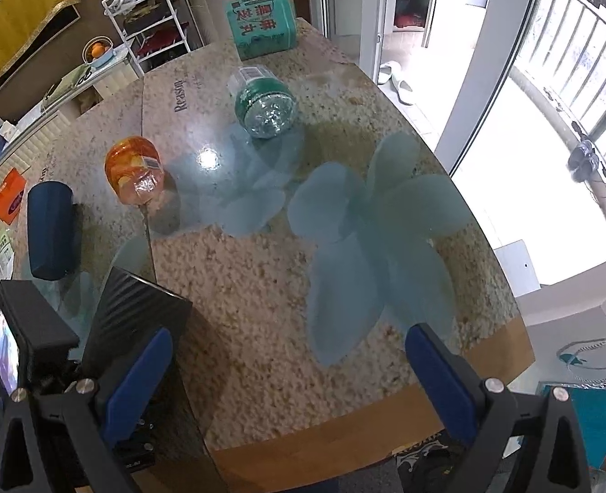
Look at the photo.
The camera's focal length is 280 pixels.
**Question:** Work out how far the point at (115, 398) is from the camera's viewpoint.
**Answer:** About 6.1 centimetres

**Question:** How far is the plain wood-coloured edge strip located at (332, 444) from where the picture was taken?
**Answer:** About 19.0 centimetres

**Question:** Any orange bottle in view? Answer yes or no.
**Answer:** Yes

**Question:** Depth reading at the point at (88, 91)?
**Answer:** About 121.8 centimetres

